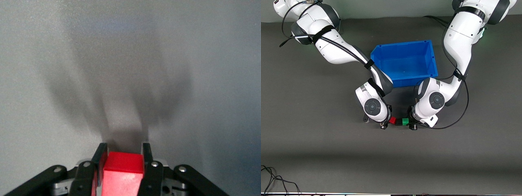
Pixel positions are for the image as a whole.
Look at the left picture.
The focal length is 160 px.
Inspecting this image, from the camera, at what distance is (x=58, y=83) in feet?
0.501

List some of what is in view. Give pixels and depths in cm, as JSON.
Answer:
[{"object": "red cube", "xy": [122, 173], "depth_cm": 13.5}]

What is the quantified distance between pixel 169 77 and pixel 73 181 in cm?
12.4

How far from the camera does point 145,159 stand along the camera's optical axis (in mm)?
126

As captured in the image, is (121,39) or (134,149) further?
(134,149)

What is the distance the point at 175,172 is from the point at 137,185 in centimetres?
4.5

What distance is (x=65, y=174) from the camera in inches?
4.33

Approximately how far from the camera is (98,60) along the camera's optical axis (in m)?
0.152

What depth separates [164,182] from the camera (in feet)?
0.343

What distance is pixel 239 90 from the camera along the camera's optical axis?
17.6cm

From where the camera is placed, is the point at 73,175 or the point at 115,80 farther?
the point at 115,80

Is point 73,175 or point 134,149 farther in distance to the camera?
point 134,149

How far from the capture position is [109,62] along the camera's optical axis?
0.154 metres

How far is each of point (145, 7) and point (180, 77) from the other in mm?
76

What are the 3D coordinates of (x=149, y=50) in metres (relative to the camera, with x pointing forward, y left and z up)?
(0.156, -0.017, 0.048)

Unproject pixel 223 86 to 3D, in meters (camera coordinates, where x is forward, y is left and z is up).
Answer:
(0.173, -0.101, 0.014)

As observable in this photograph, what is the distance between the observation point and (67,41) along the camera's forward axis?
14.6 cm
